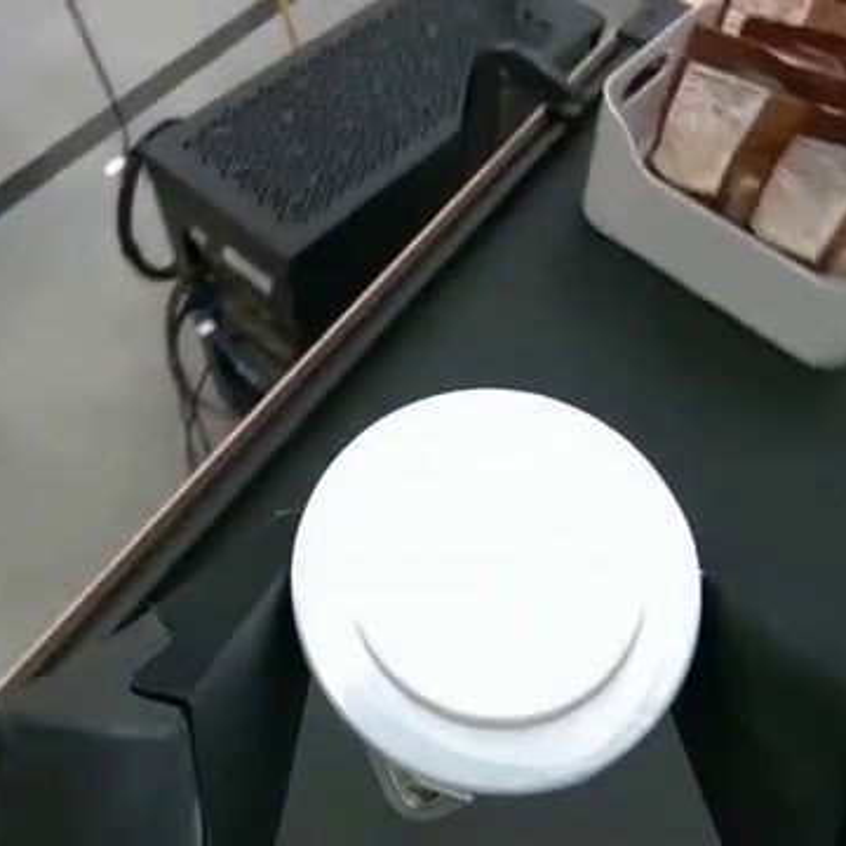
The white lid at <499, 567> has a width of 4.5 centimeters.
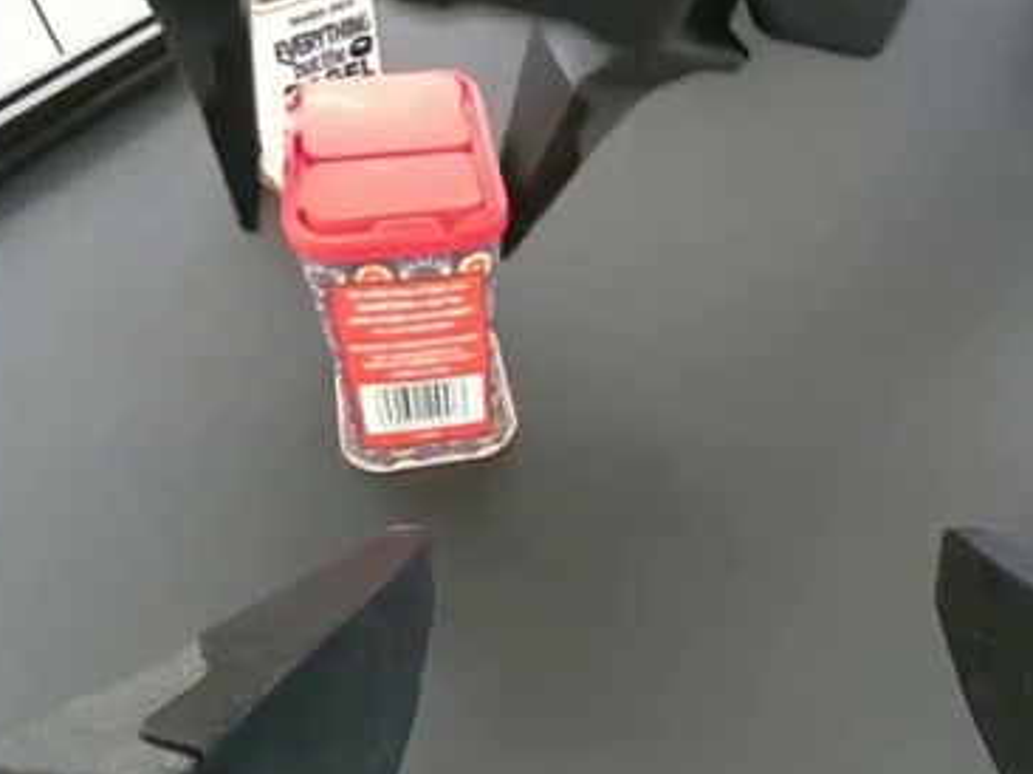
The red-lidded jar at <393, 196> has a width of 4.0 centimeters.
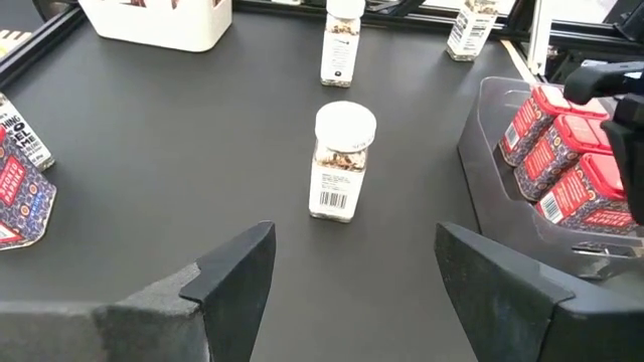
The white-lidded jar at <345, 121> has a width of 4.1 centimeters.
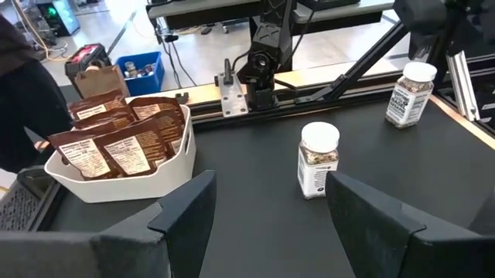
The jar at <413, 89> has a width of 5.6 centimeters.
